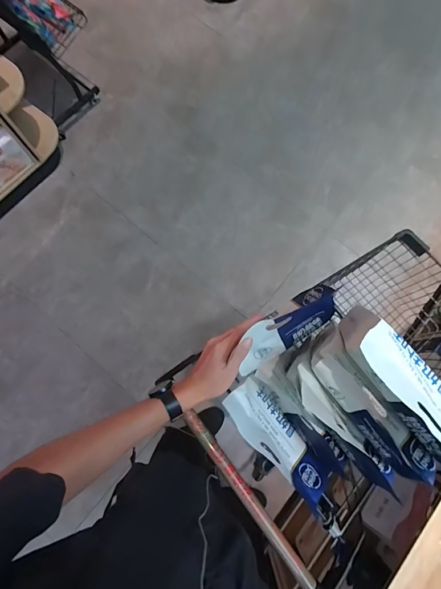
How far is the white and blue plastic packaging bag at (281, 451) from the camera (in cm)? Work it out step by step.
Edges: (232, 390), (317, 514)
Real size ≈ 25.7 cm
Size in pixels = √((317 - 232)² + (514 - 390)²) = 150 px
Focal length ≈ 320 px
Distance = focal length × real size / size in pixels = 320 × 25.7 / 150 = 54.8 cm
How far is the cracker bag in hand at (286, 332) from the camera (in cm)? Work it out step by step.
Edges: (240, 365), (335, 305)
Real size ≈ 18.1 cm
Size in pixels = √((335 - 240)² + (365 - 305)²) = 112 px
Distance = focal length × real size / size in pixels = 320 × 18.1 / 112 = 51.7 cm
